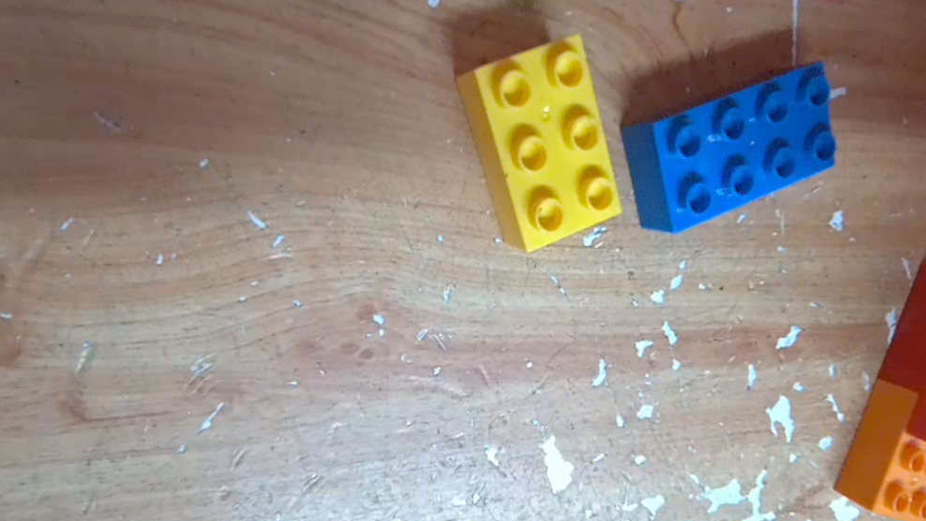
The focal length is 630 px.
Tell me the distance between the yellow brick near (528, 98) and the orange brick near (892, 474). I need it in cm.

19.9 centimetres

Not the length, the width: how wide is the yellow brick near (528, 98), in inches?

1.4 inches

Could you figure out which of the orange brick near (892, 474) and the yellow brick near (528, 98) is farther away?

the orange brick

